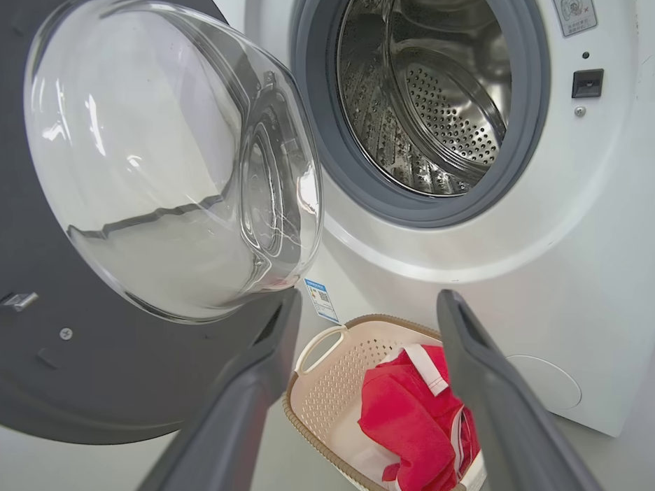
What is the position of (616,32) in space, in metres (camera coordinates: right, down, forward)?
(0.212, -0.157, 0.227)

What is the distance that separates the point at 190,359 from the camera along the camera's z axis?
0.304m

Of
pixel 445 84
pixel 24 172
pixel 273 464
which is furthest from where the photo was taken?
pixel 445 84

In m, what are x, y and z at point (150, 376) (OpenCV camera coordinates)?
(-0.133, 0.098, 0.266)

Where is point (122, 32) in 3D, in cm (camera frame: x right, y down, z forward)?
(-14.5, -15.0, 24.4)

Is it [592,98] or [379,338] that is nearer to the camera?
[592,98]

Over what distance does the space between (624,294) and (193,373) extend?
0.407 m

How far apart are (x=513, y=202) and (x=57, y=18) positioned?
0.400 metres

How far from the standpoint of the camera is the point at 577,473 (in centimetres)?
4.9

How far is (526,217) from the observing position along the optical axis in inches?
13.87

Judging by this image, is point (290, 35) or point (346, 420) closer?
point (290, 35)

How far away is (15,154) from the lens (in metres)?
0.193

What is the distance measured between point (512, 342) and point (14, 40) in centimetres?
53.6

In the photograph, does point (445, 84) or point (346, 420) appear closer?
point (346, 420)

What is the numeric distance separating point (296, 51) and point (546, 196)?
13.91 inches

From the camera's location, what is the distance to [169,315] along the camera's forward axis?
28.1cm

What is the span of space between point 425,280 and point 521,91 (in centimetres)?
27.3

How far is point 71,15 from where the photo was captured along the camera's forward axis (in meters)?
0.213

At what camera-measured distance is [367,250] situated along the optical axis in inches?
21.88

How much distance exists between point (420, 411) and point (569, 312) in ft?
0.681

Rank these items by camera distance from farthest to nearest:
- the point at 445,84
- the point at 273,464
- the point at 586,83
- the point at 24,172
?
the point at 445,84 → the point at 273,464 → the point at 586,83 → the point at 24,172

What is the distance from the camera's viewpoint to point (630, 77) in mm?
232

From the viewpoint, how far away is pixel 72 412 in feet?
0.702
